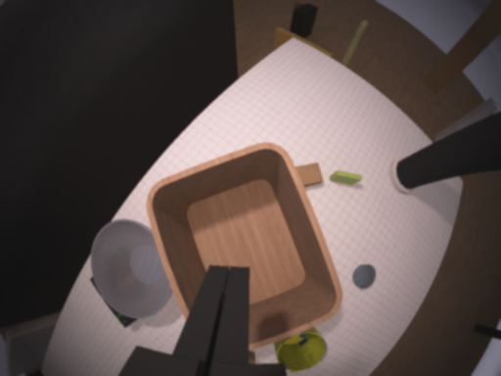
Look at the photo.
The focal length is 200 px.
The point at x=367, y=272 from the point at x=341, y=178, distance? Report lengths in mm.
208 millimeters
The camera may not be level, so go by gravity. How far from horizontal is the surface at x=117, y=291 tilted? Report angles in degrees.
63 degrees
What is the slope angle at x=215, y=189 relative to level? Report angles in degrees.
89 degrees
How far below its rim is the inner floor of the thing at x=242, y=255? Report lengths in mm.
145 millimeters
